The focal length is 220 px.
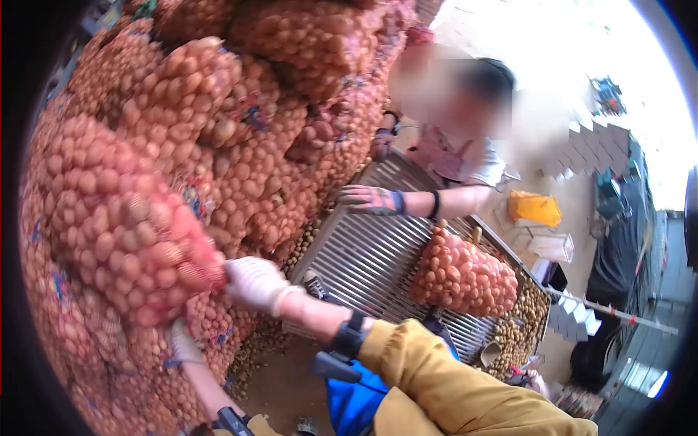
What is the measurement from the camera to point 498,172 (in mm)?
646

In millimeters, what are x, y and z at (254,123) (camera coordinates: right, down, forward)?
(-329, -293, 595)

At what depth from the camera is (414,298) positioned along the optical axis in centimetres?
107.4

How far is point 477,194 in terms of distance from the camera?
23.30 inches

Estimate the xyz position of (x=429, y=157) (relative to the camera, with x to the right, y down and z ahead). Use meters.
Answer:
(0.297, -0.262, 0.917)

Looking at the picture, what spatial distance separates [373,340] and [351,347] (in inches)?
1.16

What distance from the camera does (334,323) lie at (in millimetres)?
258

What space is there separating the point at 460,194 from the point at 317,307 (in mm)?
483

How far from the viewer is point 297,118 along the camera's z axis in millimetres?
774

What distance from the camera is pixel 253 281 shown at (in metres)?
0.27

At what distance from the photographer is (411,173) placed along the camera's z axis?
1140 mm

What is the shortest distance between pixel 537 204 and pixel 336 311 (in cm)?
211.9

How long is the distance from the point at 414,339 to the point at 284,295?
0.18 meters

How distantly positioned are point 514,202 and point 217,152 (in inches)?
96.47

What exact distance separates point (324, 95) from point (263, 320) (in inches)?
73.02

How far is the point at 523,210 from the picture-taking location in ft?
6.08

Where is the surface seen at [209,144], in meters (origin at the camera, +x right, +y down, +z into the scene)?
(-0.482, -0.232, 0.565)

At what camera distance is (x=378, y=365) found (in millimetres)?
238
